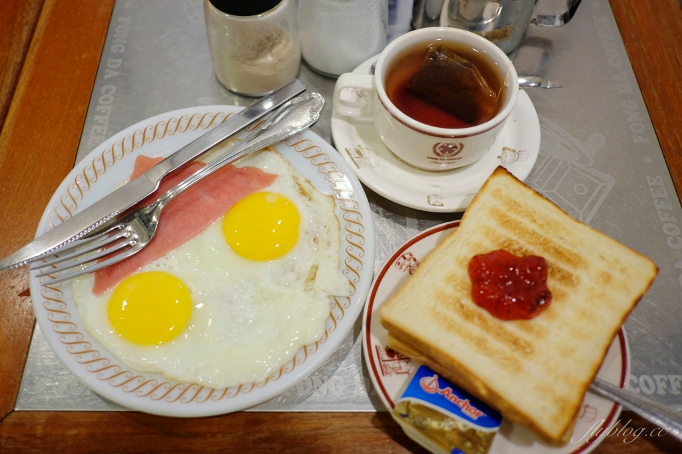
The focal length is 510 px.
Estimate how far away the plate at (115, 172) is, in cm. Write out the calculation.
Endpoints: (30, 273), (373, 273)
Real size ≈ 21.8 cm
Size in the image = 373 − 30 = 343 px
Depth = focal length × real size / size in the image = 510 × 21.8 / 343 = 32.4 cm
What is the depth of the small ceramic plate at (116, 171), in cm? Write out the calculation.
Endpoints: (30, 273), (373, 273)
Real size ≈ 21.8 cm
Size in the image = 373 − 30 = 343 px
Depth = focal length × real size / size in the image = 510 × 21.8 / 343 = 32.4 cm
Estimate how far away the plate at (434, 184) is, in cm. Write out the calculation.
Endpoints: (334, 145), (540, 127)
Real size ≈ 14.8 cm
Size in the image = √((540 − 334)² + (145 − 127)²) = 207 px
Depth = focal length × real size / size in the image = 510 × 14.8 / 207 = 36.5 cm
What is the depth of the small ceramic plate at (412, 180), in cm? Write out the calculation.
Endpoints: (336, 148), (540, 128)
Real size ≈ 14.7 cm
Size in the image = √((540 − 336)² + (148 − 128)²) = 205 px
Depth = focal length × real size / size in the image = 510 × 14.7 / 205 = 36.6 cm
